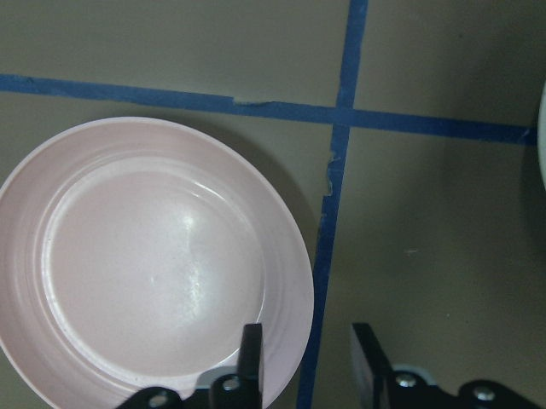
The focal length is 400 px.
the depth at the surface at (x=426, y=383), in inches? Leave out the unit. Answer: 4.4
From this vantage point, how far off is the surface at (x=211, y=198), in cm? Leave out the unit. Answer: 24.0
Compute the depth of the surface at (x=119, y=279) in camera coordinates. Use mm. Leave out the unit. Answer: 255
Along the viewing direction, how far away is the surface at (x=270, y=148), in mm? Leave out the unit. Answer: 233
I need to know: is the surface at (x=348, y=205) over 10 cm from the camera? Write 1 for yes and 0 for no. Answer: 1
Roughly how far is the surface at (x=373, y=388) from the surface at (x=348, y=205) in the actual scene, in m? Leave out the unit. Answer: 0.126
